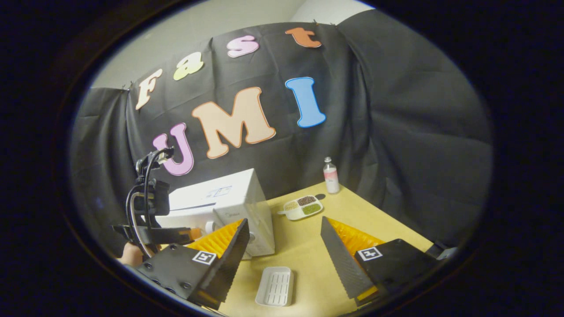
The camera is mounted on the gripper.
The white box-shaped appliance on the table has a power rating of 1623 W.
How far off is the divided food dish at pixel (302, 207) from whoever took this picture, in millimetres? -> 570mm
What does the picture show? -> A fisheye view of a gripper with two jaws over a table holding a white appliance, trays and a bottle, with colourful letters on a black curtain behind.
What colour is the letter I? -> Blue
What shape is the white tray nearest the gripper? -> Rectangular with rounded corners
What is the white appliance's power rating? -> 1623 W
